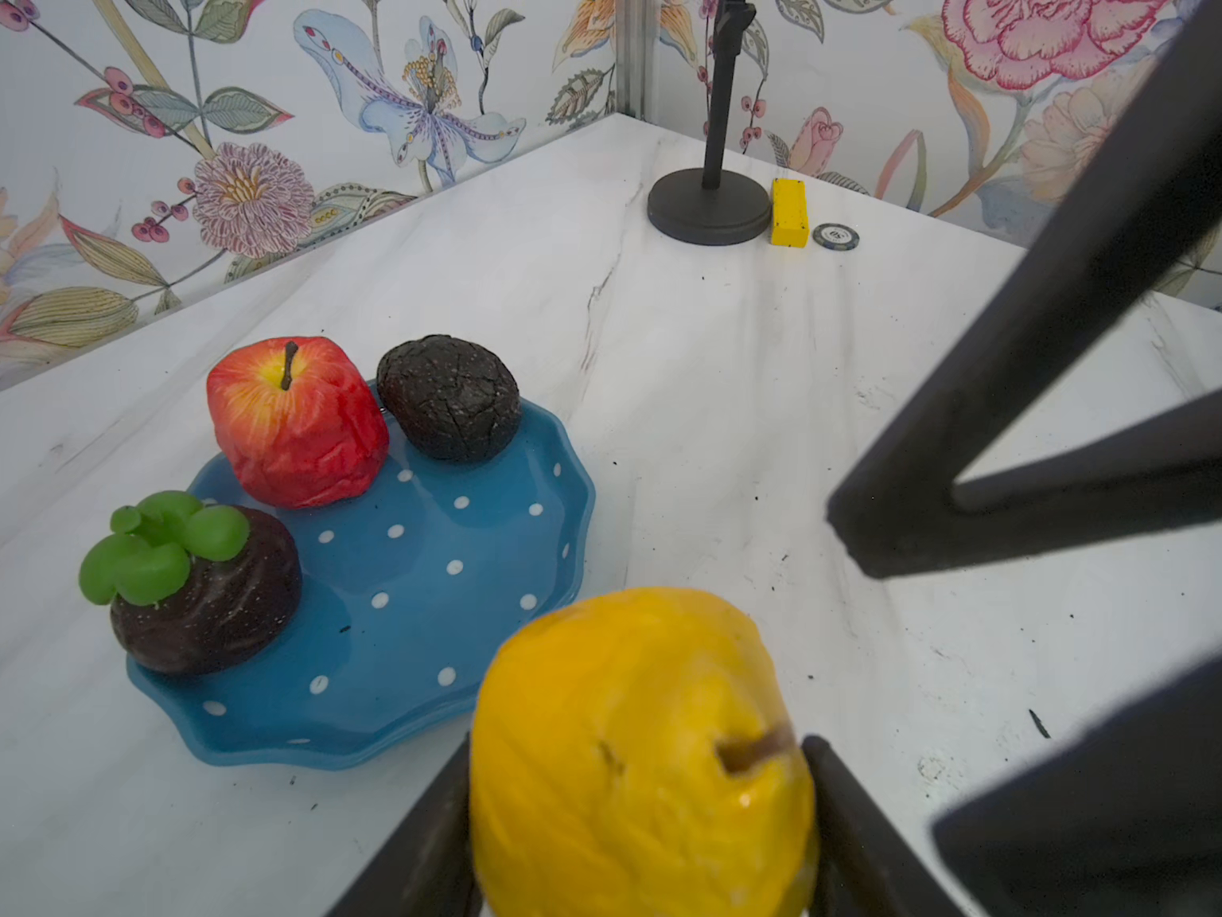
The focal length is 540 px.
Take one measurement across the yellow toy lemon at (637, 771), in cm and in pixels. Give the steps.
True span ≈ 4.7 cm
Opposite edges: (470, 771), (807, 771)
Apparent span = 807 - 470 = 337 px
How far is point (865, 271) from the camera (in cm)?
43.9
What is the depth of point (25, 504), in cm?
27.5
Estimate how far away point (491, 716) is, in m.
0.073
